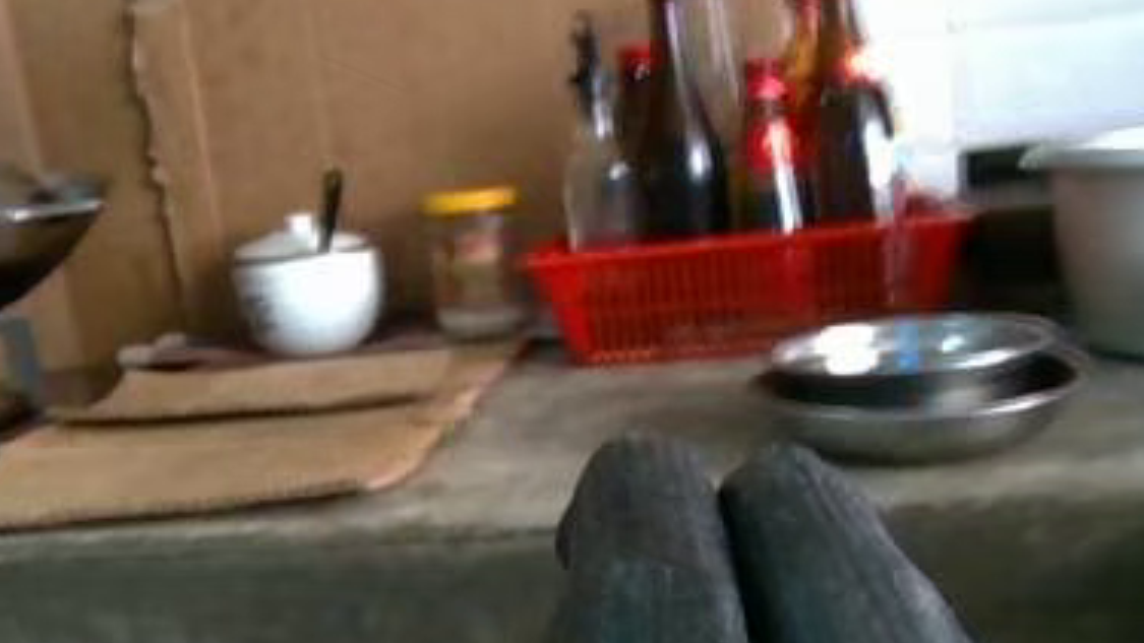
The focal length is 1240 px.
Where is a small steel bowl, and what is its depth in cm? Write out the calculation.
Position in the image: (889, 437)
Edge pixels: (790, 435), (1068, 399)
Size in the image = sqrt((1068 - 790)**2 + (435 - 399)**2) = 280 px
True size ~ 12.3 cm
Distance from the camera = focal length * true size / size in the image = 1240 * 12.3 / 280 = 54.5 cm
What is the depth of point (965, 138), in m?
1.01
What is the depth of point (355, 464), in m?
0.64
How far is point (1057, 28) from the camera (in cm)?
98.6
